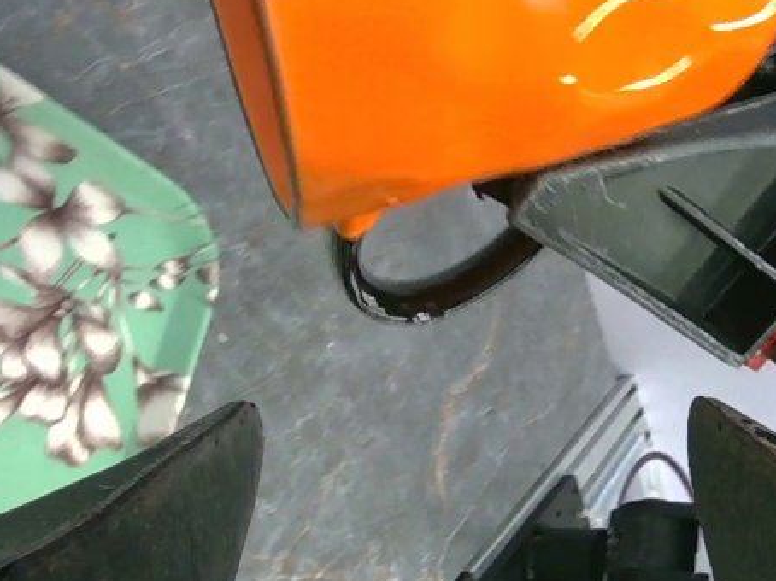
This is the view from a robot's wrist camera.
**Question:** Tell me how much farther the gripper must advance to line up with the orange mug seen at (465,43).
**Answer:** Approx. 0.5 cm

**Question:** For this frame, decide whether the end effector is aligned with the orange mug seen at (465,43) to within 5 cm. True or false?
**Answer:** False

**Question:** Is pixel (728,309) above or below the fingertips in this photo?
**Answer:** Above

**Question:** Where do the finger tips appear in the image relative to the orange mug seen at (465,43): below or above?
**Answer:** Below

